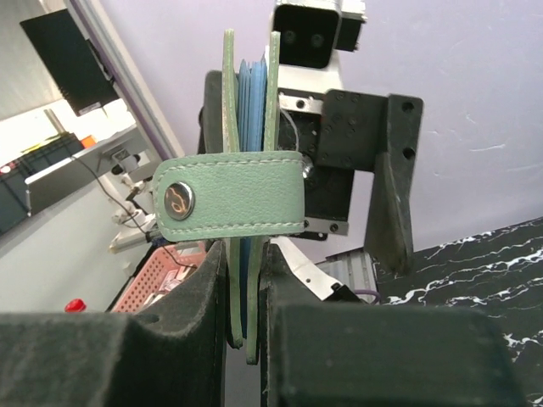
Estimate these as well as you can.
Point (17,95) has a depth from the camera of 2511 mm.
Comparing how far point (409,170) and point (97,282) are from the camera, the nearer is point (409,170).
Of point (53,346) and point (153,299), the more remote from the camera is point (153,299).
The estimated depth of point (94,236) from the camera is 2597 mm.
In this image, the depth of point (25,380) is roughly 29 mm.
